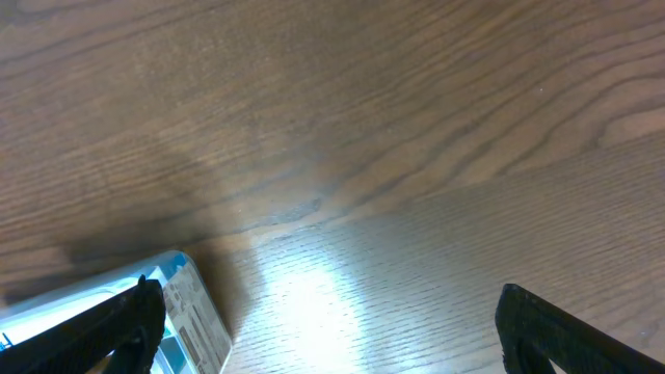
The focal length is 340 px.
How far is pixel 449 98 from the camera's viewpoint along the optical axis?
0.838ft

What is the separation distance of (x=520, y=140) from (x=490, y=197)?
4.9cm

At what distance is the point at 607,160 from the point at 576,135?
32mm

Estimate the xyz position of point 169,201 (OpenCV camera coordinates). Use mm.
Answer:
(-136, 13, 285)

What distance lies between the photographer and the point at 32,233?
0.299 meters

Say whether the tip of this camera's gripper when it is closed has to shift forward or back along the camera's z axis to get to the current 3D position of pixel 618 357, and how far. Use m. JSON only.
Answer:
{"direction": "back", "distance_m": 0.036}

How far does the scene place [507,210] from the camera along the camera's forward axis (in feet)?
0.884

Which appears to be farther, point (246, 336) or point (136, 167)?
point (246, 336)

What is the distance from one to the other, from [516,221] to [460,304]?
0.085 metres

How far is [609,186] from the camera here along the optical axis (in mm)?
261

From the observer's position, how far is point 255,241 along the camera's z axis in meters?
0.288

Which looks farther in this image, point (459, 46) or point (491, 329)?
point (491, 329)

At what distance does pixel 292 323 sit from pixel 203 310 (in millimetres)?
78

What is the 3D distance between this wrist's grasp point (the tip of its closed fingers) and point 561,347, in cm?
5.5

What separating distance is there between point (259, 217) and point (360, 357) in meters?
0.157

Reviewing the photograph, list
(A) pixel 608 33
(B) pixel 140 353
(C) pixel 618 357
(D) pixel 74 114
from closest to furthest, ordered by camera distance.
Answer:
(C) pixel 618 357, (B) pixel 140 353, (A) pixel 608 33, (D) pixel 74 114

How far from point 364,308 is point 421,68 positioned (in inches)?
8.00

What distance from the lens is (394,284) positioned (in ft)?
0.945

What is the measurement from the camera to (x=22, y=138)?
0.283 meters

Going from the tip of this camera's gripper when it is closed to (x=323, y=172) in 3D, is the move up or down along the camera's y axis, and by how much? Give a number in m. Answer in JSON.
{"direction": "up", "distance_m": 0.045}

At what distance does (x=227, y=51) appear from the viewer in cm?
25.9

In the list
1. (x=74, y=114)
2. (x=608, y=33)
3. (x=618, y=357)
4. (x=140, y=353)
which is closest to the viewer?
(x=618, y=357)

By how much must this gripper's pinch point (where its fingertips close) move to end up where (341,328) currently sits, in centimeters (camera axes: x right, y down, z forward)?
(1.1, 9.2, 20.5)

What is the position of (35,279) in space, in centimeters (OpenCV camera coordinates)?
(-27.1, 8.7, 30.8)

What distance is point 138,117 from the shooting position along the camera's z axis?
0.896 ft

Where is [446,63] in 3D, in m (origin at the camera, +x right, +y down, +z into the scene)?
(0.087, -0.091, 0.251)
